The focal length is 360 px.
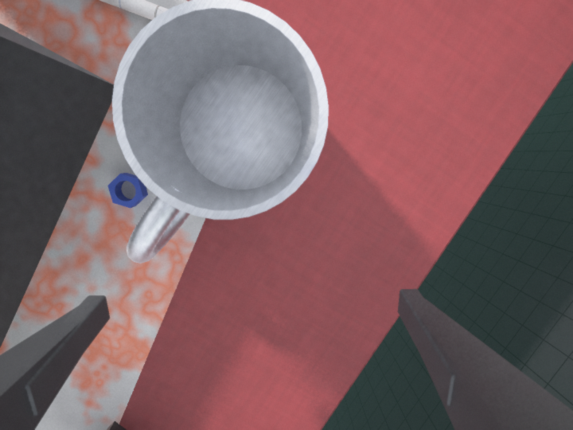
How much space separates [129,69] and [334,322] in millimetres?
167

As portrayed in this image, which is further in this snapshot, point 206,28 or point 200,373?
point 200,373

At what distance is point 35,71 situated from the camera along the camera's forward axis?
0.126 metres

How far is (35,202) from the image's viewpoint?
6.59 inches

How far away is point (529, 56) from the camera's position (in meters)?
0.193

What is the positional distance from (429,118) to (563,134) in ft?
1.545

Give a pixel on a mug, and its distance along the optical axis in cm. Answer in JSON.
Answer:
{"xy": [216, 115], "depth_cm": 18.8}

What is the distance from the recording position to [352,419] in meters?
0.624

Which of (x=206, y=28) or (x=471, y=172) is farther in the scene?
(x=471, y=172)

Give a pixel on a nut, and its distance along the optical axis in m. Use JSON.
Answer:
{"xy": [118, 193], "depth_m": 0.192}

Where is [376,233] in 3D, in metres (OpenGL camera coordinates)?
(0.051, -0.011, -0.206)

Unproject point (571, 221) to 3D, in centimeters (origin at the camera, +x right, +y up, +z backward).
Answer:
(34.2, -0.8, -43.8)

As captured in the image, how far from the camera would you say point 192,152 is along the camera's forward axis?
0.191 metres

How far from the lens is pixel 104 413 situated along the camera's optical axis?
0.716 ft

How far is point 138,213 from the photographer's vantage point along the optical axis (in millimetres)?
199

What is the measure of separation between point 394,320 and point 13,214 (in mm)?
201

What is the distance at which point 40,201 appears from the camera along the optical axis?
0.563 feet

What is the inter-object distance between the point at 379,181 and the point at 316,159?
91 mm

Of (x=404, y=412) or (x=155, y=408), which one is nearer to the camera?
(x=155, y=408)
